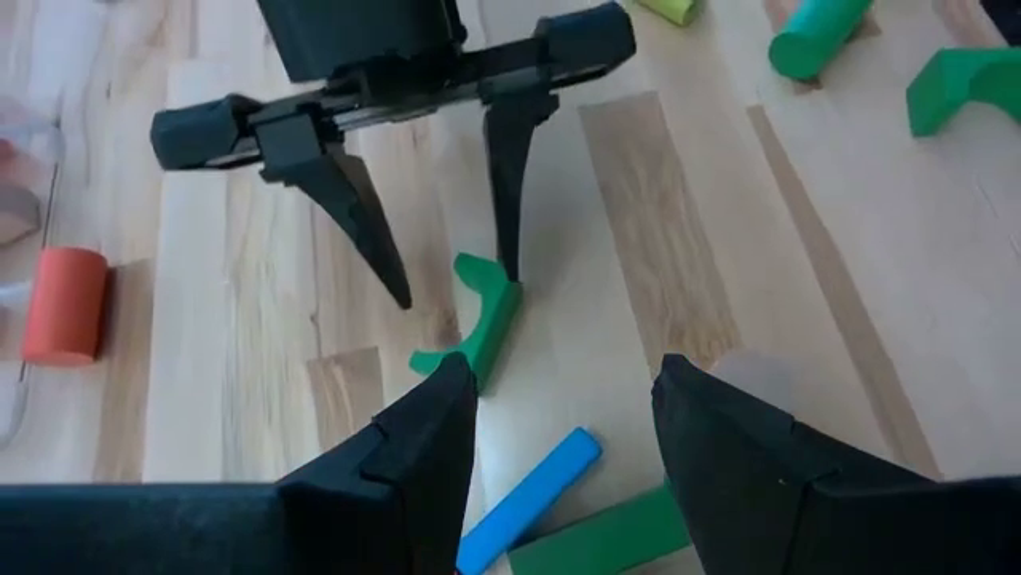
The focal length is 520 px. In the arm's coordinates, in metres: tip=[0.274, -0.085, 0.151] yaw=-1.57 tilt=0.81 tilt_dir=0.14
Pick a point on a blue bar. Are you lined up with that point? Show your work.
Blue bar: pixel (576, 454)
Going straight down, the gripper lands at: (581, 459)
Error right in the picture: about -0.002 m
Error up in the picture: about 0.002 m
Picture right, in the arm's axes = (cos(yaw), sin(yaw)) = (cos(-1.57), sin(-1.57)) = (0.001, -1.000)
Picture up, in the arm's axes = (-sin(yaw), cos(yaw)) = (1.000, 0.001)
Move = error right * picture right + error up * picture up = -0.002 * (0.001, -1.000) + 0.002 * (1.000, 0.001) = (0.002, 0.002) m
New position = tip + move = (0.274, -0.085) + (0.002, 0.002) = (0.276, -0.083) m
Length of the move = sqrt(0.002^2 + 0.002^2) = 0.003 m
Lined up (within 0.02 m)? 0.003 < 0.02, so yes
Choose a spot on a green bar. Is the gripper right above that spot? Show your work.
Green bar: pixel (635, 532)
Going straight down, the gripper lands at: (581, 459)
Error right in the picture: about 0.020 m
Error up in the picture: about -0.028 m
Picture right, in the arm's axes = (cos(yaw), sin(yaw)) = (cos(-1.57), sin(-1.57)) = (0.001, -1.000)
Picture up, in the arm's axes = (-sin(yaw), cos(yaw)) = (1.000, 0.001)
Move = error right * picture right + error up * picture up = 0.020 * (0.001, -1.000) + (-0.028) * (1.000, 0.001) = (-0.028, -0.020) m
New position = tip + move = (0.274, -0.085) + (-0.028, -0.020) = (0.246, -0.105) m
Length of the move = sqrt((-0.028)^2 + (-0.020)^2) = 0.034 m
Lined up (within 0.02 m)? 0.034 >= 0.02, so no
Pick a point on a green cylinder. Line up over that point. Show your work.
Green cylinder: pixel (806, 45)
Going straight down, the gripper lands at: (581, 459)
Error right in the picture: about 0.129 m
Error up in the picture: about 0.200 m
Picture right, in the arm's axes = (cos(yaw), sin(yaw)) = (cos(-1.57), sin(-1.57)) = (0.001, -1.000)
Picture up, in the arm's axes = (-sin(yaw), cos(yaw)) = (1.000, 0.001)
Move = error right * picture right + error up * picture up = 0.129 * (0.001, -1.000) + 0.200 * (1.000, 0.001) = (0.200, -0.129) m
New position = tip + move = (0.274, -0.085) + (0.200, -0.129) = (0.474, -0.214) m
Length of the move = sqrt(0.200^2 + (-0.129)^2) = 0.238 m
Lined up before the move (within 0.02 m)? 0.238 >= 0.02, so no
